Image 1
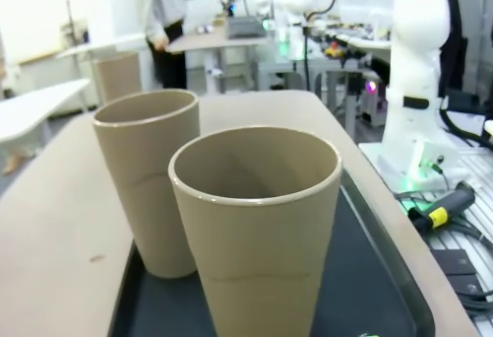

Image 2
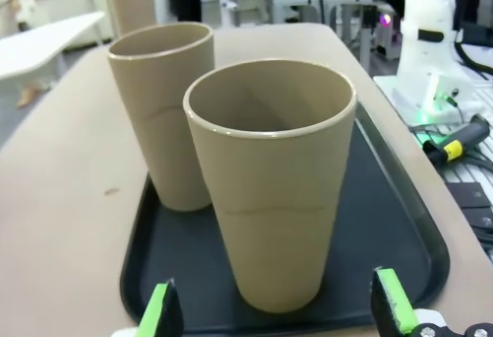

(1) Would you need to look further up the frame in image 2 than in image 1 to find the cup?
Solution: Yes
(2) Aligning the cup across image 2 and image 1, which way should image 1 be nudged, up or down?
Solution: Up
